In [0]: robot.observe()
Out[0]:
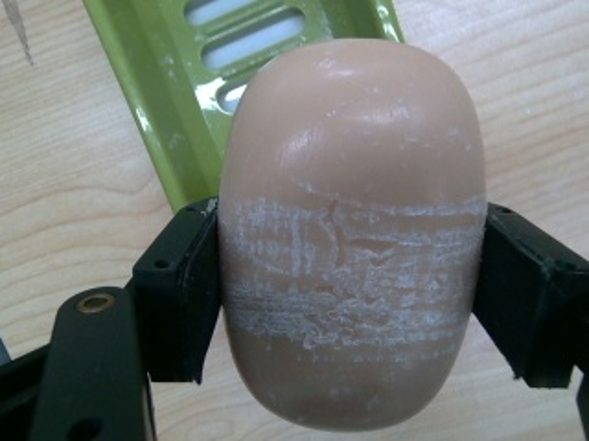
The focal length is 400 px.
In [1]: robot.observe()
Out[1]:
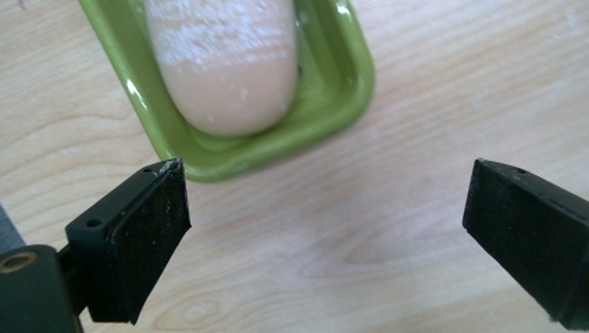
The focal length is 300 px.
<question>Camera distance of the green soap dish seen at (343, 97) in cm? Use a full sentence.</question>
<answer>The distance between the lens and the green soap dish seen at (343, 97) is 12.1 centimeters.</answer>
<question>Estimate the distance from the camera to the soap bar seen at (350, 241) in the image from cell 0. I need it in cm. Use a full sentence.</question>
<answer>The image puts the soap bar seen at (350, 241) in the image from cell 0 at a depth of 6.6 centimeters.</answer>
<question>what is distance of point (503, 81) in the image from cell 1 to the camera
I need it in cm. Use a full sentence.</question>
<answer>The z-distance from the camera to point (503, 81) in the image from cell 1 is 14.1 centimeters.</answer>
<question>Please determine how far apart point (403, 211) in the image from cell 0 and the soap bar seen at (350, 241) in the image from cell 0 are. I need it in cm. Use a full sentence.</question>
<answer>The estimated distance from the soap bar seen at (350, 241) in the image from cell 0 to point (403, 211) in the image from cell 0 is 1.0 centimeters.</answer>
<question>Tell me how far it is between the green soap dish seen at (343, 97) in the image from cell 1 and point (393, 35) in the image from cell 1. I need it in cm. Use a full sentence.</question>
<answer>distance from the green soap dish seen at (343, 97) in the image from cell 1 to point (393, 35) in the image from cell 1 is roughly 4.7 centimeters</answer>
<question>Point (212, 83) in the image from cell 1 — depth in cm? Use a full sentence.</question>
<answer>Point (212, 83) in the image from cell 1 has a depth from the camera of 11.3 centimeters.</answer>
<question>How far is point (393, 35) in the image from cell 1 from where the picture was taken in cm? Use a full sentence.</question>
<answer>The range from the camera to point (393, 35) in the image from cell 1 is 14.0 centimeters.</answer>
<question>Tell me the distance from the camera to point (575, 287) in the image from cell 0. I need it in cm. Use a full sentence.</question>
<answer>Point (575, 287) in the image from cell 0 lies at roughly 6.3 centimeters from the camera.</answer>
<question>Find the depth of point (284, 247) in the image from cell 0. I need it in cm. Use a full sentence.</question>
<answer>The depth of point (284, 247) in the image from cell 0 is 6.7 centimeters.</answer>
